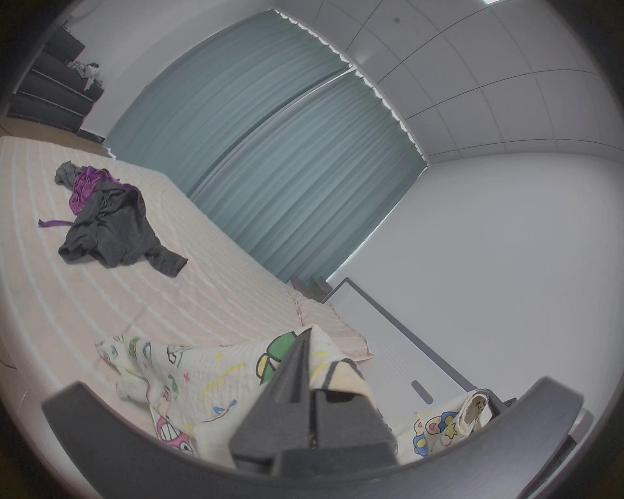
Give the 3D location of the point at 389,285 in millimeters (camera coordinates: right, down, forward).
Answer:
(622, 283, 1243)

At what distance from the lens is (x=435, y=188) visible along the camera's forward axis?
5.262 ft

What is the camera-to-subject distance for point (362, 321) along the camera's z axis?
3.850ft

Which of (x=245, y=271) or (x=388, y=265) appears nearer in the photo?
(x=245, y=271)

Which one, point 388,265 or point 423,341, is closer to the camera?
point 423,341

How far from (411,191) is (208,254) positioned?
2321 millimetres

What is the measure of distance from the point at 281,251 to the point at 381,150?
171.6 centimetres

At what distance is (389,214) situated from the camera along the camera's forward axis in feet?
6.470

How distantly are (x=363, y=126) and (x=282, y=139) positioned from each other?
0.995 m

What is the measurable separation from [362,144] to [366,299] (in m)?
1.698

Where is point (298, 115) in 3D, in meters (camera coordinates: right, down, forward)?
(-0.130, -1.416, 1.485)

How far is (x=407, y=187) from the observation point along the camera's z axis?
78.34 inches

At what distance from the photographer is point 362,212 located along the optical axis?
1924mm

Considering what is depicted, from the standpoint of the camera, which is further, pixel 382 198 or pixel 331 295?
pixel 382 198

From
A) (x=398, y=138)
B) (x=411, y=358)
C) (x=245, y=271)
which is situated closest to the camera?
(x=411, y=358)

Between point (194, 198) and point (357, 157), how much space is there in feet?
5.886

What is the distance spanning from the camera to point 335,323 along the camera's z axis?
3.871 feet

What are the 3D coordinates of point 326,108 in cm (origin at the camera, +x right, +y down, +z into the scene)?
(17.8, -157.9, 152.5)

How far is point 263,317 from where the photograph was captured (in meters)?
0.765

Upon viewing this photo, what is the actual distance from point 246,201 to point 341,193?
3.340ft

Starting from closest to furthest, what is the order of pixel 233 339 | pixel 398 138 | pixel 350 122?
pixel 233 339, pixel 350 122, pixel 398 138

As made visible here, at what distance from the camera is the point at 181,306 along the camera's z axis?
415 millimetres

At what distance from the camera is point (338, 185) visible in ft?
5.820
